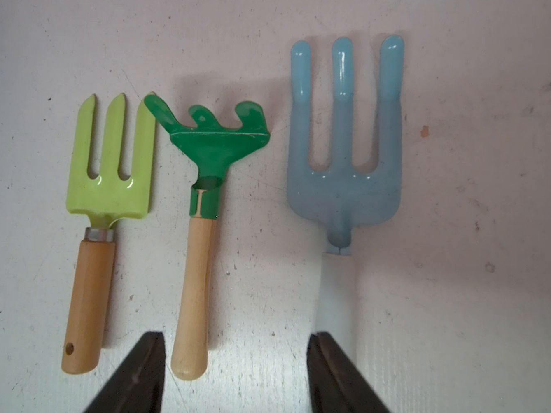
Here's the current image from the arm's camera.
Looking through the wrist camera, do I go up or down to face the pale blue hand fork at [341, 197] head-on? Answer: Up.
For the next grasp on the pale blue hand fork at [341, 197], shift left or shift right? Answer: Right.
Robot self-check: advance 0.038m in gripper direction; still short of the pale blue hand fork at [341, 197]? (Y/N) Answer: Y.
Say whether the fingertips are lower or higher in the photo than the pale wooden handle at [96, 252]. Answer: Lower.
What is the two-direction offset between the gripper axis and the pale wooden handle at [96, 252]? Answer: Left 0.10m and down 0.03m.
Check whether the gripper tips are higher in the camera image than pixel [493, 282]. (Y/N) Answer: N.
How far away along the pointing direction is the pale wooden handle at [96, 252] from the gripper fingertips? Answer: 0.09m.
